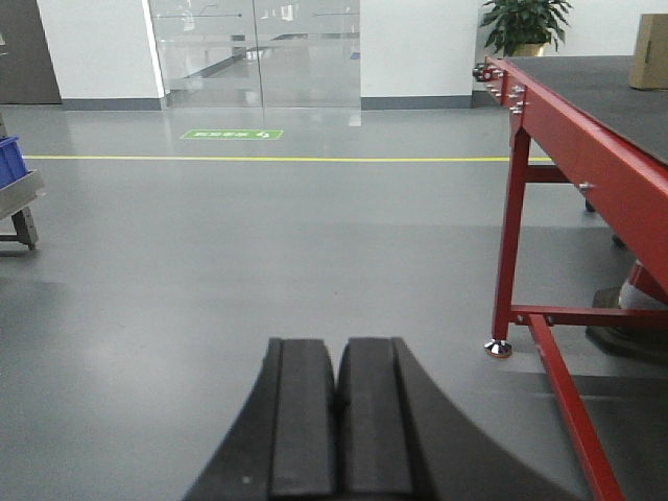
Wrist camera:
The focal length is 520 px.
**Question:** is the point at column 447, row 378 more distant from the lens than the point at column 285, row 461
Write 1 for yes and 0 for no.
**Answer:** 1

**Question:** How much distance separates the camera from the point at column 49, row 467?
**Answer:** 1.22 meters

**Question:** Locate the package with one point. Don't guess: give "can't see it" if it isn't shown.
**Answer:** column 649, row 51

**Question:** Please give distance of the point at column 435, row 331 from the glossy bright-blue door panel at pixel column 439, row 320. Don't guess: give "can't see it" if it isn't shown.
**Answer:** can't see it

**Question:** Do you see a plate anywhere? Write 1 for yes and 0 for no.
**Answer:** 0

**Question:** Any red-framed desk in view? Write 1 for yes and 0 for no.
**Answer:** 1

